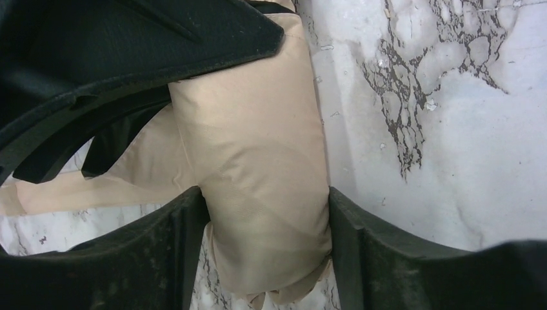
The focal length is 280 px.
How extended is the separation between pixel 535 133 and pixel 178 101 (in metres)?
0.158

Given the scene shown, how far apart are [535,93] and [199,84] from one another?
0.146 meters

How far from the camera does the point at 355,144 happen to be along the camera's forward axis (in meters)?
0.149

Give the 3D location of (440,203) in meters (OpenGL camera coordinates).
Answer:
(0.083, -0.024, -0.140)

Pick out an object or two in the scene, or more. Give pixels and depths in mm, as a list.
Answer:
- rolled fabric (258,168): 118 mm

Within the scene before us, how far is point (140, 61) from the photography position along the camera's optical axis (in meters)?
0.096

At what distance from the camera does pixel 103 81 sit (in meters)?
0.087

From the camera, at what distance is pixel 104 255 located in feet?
0.199

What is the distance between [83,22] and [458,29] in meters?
0.153

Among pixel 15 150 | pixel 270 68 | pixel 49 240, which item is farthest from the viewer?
pixel 49 240

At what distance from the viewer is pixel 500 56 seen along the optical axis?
12.5 cm

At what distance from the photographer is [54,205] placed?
0.226m

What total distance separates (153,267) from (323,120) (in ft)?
0.351

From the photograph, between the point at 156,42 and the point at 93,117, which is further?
the point at 93,117

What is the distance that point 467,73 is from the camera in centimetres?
13.0

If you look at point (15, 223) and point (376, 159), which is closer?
point (376, 159)

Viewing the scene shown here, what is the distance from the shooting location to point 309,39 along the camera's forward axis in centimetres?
15.0

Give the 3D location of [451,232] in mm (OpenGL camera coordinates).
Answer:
(89, -38, -139)
